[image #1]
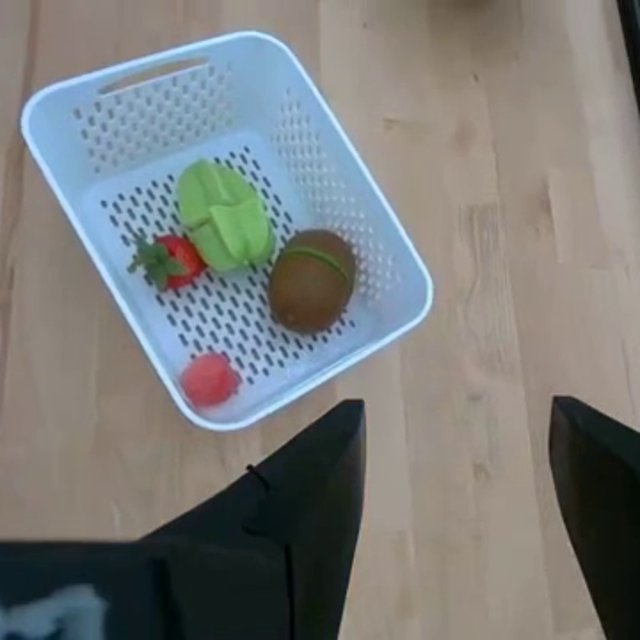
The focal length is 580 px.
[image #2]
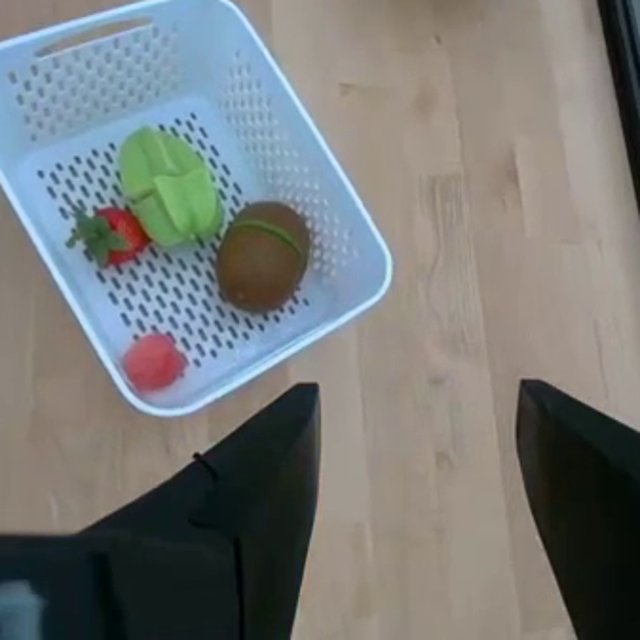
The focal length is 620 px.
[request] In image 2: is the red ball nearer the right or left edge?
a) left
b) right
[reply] a
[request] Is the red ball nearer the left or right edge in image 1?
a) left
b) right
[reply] a
